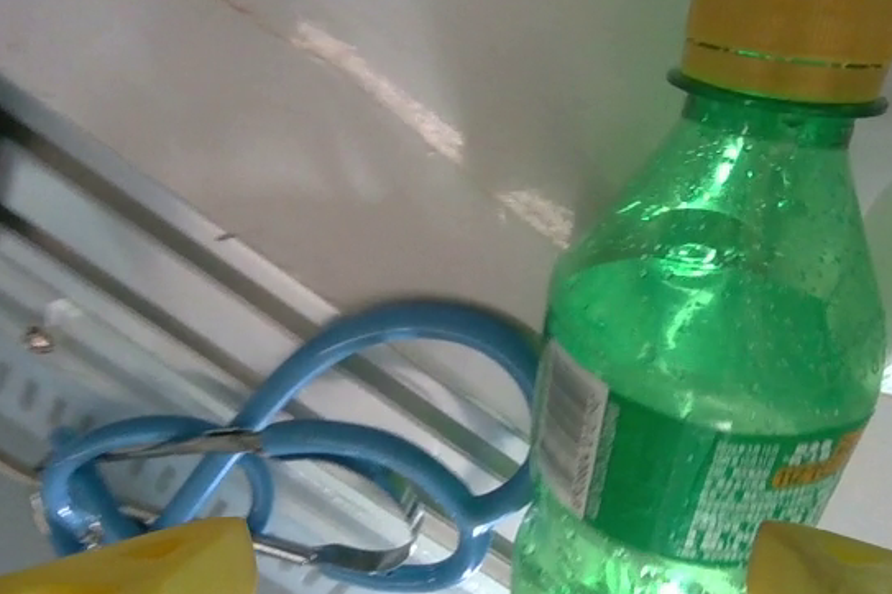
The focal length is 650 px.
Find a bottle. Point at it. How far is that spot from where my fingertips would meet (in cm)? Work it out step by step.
Where the fingertips would meet: at (502, 550), depth ≈ 9.4 cm
Bottle: at (713, 365), depth ≈ 9.9 cm
Forward = object depth − fingertip depth = 9.9 − 9.4 = 0.5 cm
Right of the fingertips ≈ 3.3 cm
Down from the fingertips ≈ -2.7 cm
Total distance = √(forward² + right² + down²) = √(0.5² + 3.3² + (-2.7)²) = 4.3 cm
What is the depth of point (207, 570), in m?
0.08
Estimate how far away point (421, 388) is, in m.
0.18
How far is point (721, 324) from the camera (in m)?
0.10
